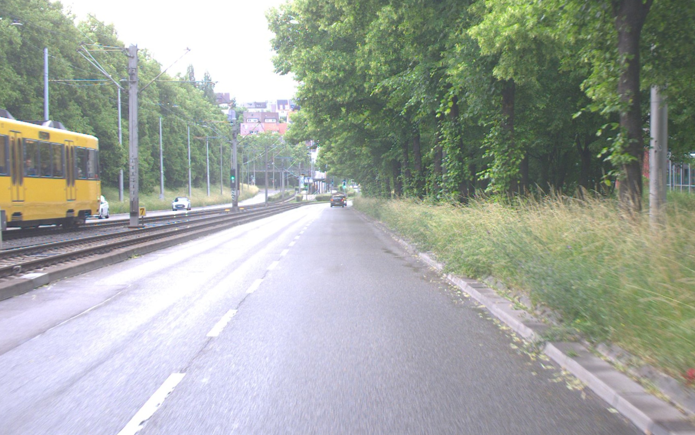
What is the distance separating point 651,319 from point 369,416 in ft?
9.36

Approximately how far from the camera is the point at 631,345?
36.9 feet

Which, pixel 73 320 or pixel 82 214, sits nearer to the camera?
pixel 73 320

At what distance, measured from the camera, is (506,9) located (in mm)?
23444

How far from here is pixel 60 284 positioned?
20.9m

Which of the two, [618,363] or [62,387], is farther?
[618,363]

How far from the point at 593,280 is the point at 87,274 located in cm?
1283

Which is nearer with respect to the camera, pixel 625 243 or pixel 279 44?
pixel 625 243

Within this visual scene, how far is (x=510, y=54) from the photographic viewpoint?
26902 mm

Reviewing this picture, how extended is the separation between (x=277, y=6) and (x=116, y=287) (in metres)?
29.4

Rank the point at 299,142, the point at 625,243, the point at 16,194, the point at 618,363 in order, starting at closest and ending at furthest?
the point at 618,363
the point at 625,243
the point at 16,194
the point at 299,142

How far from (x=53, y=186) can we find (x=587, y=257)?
3161cm

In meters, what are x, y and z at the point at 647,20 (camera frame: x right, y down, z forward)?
(3.63, -2.37, 16.84)

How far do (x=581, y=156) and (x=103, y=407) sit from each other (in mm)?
63272

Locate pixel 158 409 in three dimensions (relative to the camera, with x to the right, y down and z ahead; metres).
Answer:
(-1.28, 1.29, 9.44)

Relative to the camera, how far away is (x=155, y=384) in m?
10.6

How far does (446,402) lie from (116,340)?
15.5 ft

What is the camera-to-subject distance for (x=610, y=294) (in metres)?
11.4

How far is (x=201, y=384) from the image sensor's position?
1070 cm

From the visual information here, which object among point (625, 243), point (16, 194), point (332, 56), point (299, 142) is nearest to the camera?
point (625, 243)

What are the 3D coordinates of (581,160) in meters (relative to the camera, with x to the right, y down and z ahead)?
(11.91, -2.85, 70.97)

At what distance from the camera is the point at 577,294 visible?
39.2 feet

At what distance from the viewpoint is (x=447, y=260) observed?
88.0 feet
